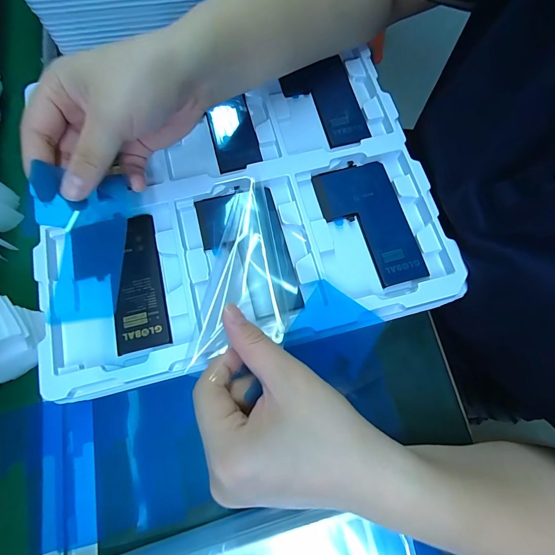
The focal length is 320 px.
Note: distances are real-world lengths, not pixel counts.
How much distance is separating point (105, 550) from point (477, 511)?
25.2cm

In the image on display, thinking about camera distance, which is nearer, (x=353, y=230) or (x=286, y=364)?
(x=286, y=364)

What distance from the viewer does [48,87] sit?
0.645 ft

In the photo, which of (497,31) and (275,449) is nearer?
(275,449)

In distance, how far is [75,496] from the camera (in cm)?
24.9

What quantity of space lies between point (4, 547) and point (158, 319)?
0.205m

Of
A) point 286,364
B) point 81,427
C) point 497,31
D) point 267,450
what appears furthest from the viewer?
point 81,427

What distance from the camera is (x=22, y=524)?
244 mm

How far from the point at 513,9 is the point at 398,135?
0.352ft

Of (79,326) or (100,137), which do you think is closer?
(100,137)

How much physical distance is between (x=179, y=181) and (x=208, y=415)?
0.192 meters

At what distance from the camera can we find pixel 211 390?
17.8cm

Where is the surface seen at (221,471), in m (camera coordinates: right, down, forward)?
(-0.026, 0.090, 0.149)

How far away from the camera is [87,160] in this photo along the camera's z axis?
20.1 centimetres

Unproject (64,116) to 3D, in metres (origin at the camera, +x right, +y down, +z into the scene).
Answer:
(-0.137, -0.104, 0.209)

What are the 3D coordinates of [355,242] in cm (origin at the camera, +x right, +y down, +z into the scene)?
(6.4, -2.9, 26.7)

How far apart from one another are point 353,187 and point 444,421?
20.8cm

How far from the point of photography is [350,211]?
27.3 cm

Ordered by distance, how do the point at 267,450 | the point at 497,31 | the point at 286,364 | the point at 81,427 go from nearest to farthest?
1. the point at 267,450
2. the point at 286,364
3. the point at 497,31
4. the point at 81,427

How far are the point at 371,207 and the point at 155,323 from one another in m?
0.197

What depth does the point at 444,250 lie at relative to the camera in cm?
26.2

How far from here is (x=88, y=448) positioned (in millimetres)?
258

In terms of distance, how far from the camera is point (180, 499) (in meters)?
0.244
